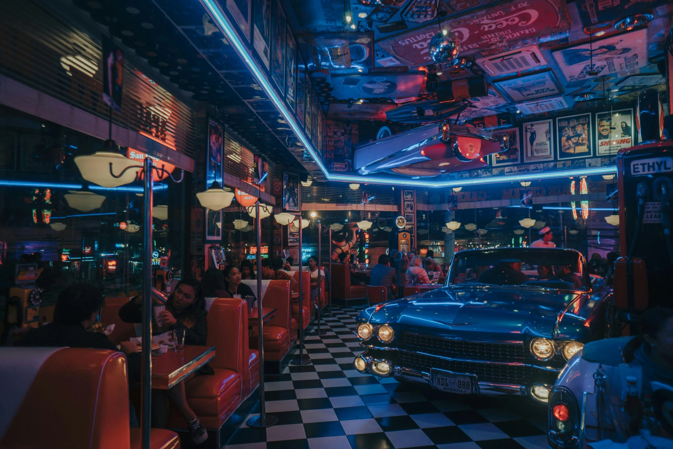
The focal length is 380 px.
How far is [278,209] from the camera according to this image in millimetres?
10570

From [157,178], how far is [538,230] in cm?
1379

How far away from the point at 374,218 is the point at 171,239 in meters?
9.50

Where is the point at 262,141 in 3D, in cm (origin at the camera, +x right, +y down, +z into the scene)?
(-147, -165, 762)

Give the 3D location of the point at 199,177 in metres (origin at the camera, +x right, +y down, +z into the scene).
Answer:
(-2.08, -0.71, 5.79)

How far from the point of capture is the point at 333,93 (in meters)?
9.06

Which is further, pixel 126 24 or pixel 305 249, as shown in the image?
pixel 305 249

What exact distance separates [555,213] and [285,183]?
9.47m

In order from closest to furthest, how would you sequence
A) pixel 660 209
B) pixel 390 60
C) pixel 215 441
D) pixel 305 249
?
pixel 215 441
pixel 660 209
pixel 390 60
pixel 305 249

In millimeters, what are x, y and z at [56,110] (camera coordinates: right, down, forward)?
(-2345, -953, 3199)

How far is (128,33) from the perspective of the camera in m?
3.70

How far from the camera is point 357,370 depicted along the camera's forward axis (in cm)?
385

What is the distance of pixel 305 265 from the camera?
11.9 metres

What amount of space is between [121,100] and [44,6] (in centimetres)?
98

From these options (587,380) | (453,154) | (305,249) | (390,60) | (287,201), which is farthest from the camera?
(305,249)

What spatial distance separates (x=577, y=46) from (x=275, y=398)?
7881 millimetres

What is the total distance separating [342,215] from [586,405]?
40.1 feet

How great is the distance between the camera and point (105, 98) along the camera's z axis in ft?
12.1

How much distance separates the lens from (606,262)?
326 inches

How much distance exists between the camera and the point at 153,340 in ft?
8.05

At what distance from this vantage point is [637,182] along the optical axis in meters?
3.47

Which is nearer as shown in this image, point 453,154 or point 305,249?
point 453,154

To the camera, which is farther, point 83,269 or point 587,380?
point 83,269
